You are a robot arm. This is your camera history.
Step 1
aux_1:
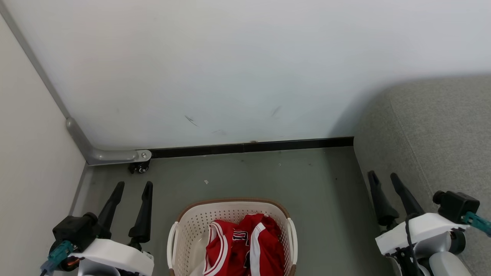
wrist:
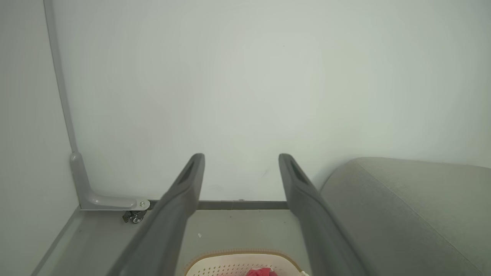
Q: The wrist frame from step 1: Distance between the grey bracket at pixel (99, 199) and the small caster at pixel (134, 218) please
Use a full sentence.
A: distance from the grey bracket at pixel (99, 199) to the small caster at pixel (134, 218) is roughly 0.118 m
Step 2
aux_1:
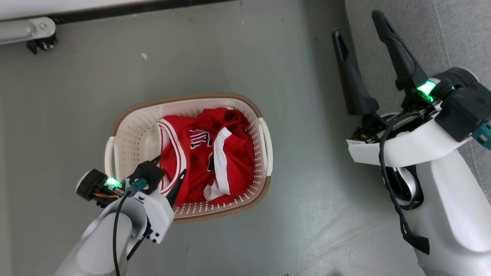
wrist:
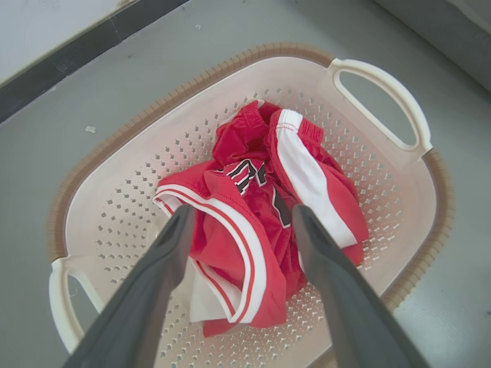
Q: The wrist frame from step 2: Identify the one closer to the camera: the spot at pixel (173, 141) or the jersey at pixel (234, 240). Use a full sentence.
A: Looking at the spot at pixel (173, 141) and the jersey at pixel (234, 240), what sits nearer the lens is the jersey at pixel (234, 240).
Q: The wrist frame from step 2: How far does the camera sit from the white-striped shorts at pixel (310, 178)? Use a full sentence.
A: The z-distance from the camera to the white-striped shorts at pixel (310, 178) is 0.212 m.
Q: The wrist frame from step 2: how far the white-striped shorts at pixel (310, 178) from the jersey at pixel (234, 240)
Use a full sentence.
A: The segment joining the white-striped shorts at pixel (310, 178) and the jersey at pixel (234, 240) has a length of 0.083 m.
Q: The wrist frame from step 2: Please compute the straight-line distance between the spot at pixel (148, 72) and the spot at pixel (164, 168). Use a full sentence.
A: The straight-line distance between the spot at pixel (148, 72) and the spot at pixel (164, 168) is 0.222 m.
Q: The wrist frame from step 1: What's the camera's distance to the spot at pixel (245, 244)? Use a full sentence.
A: The spot at pixel (245, 244) sits 0.630 m from the camera.
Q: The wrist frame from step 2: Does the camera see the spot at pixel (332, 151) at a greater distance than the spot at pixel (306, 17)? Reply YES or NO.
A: NO
